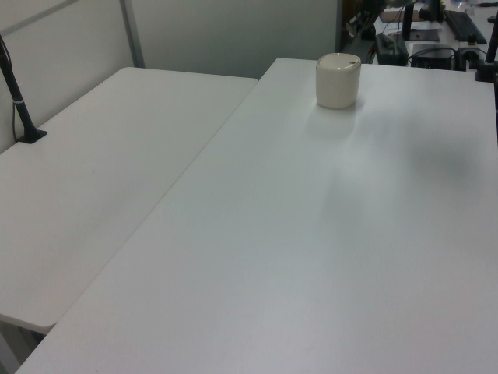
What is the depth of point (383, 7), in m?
1.237
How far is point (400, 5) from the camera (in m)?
1.071
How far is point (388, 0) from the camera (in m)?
1.075
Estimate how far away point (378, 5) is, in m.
1.226
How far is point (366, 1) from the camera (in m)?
1.230
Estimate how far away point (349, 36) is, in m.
1.350
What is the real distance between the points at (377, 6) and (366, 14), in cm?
4.4
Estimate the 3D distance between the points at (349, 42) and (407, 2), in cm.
31.0
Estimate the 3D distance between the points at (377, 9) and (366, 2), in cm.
3.4
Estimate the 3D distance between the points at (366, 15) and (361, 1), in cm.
4.5
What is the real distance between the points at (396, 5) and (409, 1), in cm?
3.2
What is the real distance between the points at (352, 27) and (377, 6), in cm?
8.2
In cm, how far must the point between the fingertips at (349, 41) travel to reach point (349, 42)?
1.6
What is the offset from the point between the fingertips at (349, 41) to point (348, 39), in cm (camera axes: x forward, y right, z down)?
-1.7, -0.6, -0.1
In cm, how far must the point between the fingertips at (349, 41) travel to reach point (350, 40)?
2.0
